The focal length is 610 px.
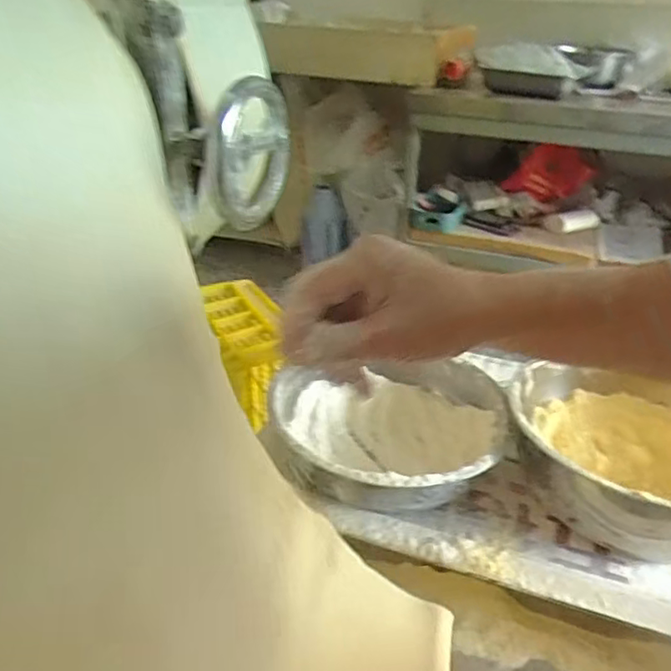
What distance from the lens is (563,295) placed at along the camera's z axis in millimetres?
355

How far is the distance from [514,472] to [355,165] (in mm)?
1744

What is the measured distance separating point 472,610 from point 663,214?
1.95 metres

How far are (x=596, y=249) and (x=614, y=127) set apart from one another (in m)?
0.43

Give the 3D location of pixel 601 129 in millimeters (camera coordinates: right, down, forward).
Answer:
(701, -543, 1619)

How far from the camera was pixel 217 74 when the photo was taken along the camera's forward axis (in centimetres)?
51.1

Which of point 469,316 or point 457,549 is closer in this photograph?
point 469,316

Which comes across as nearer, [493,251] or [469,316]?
[469,316]

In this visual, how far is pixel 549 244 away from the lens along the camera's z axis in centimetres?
190.1

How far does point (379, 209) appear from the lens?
1951mm

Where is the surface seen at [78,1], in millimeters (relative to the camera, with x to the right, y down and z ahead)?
(-140, -182, 330)

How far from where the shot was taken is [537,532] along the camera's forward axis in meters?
0.57

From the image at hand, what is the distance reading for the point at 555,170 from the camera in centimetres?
206.9

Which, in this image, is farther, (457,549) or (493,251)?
(493,251)

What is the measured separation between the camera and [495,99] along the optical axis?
1.71m

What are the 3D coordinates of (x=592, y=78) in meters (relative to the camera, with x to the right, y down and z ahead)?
(0.788, -0.792, 1.885)

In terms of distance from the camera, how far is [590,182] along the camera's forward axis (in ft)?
6.95

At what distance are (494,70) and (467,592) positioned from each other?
5.273 ft

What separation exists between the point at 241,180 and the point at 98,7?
128 millimetres

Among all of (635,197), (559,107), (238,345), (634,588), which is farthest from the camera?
(635,197)

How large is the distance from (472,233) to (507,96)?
15.12 inches

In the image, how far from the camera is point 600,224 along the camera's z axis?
2.03 m

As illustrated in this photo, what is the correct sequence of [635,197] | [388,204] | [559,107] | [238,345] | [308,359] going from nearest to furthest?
1. [308,359]
2. [238,345]
3. [559,107]
4. [388,204]
5. [635,197]
